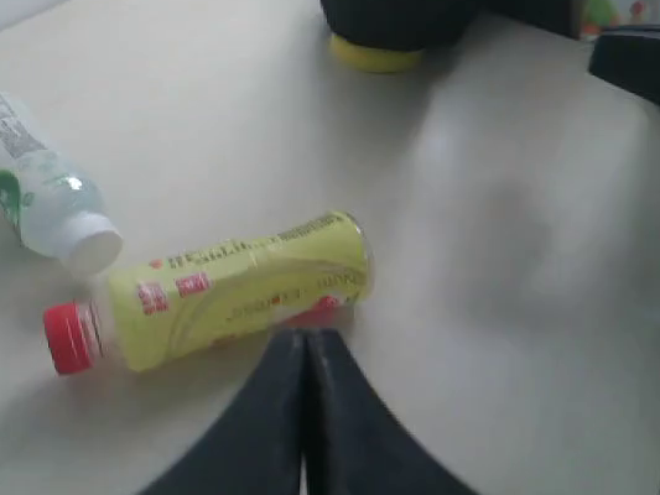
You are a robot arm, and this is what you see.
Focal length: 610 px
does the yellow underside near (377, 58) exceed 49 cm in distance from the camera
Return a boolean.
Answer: true
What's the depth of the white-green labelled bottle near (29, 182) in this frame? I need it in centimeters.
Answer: About 40.1 cm from the camera.
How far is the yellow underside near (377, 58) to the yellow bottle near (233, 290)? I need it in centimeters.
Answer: roughly 35.2 cm
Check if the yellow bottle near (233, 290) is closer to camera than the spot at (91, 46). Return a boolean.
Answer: true
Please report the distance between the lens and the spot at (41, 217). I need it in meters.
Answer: 0.394 m, roughly.
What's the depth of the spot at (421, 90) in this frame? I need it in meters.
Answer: Roughly 0.621 m.
